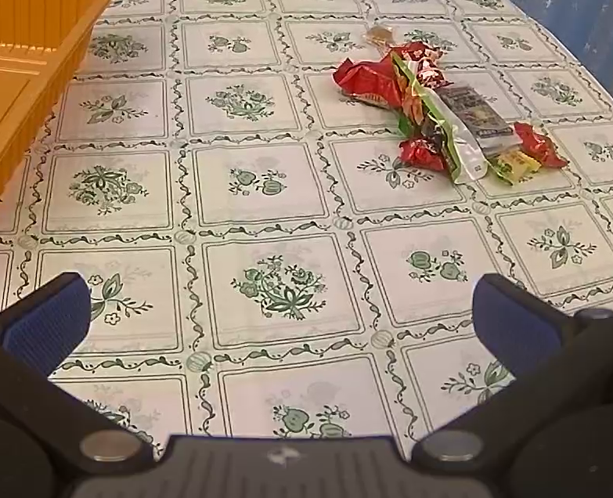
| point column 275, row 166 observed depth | 410 mm |
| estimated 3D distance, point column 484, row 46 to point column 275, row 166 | 295 mm |
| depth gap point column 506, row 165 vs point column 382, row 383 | 110 mm |
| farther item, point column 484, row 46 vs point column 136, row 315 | point column 484, row 46 |
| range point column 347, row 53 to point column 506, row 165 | 189 mm |
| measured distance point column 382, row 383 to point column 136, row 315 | 140 mm |
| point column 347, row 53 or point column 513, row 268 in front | point column 513, row 268 |
